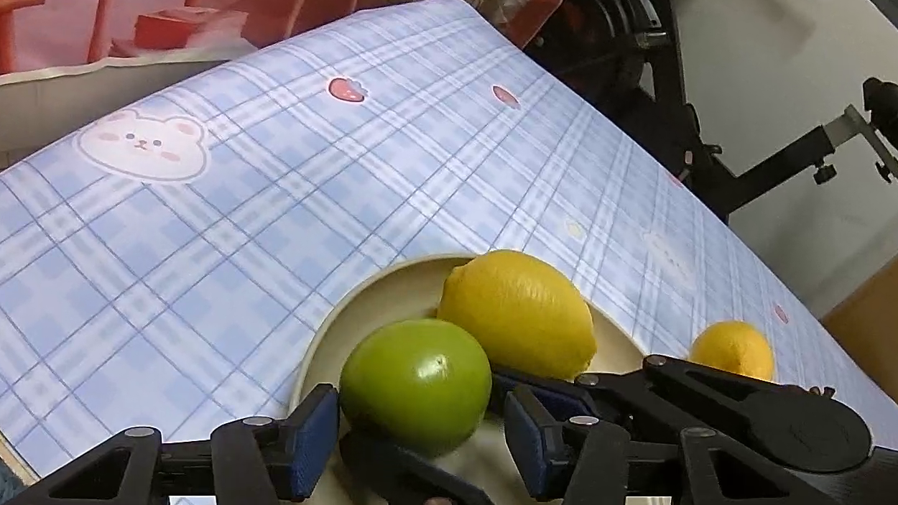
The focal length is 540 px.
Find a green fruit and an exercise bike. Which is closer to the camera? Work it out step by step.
Green fruit: pixel (416, 382), depth ≈ 13.9 cm
Exercise bike: pixel (616, 26), depth ≈ 107.9 cm
Compare the depths: 13.9 < 107.9
Closer to the camera: green fruit
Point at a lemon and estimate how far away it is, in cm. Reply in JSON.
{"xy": [736, 347], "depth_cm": 26.0}
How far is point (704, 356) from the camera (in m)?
0.271
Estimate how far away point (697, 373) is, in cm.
16.0
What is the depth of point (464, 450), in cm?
19.3
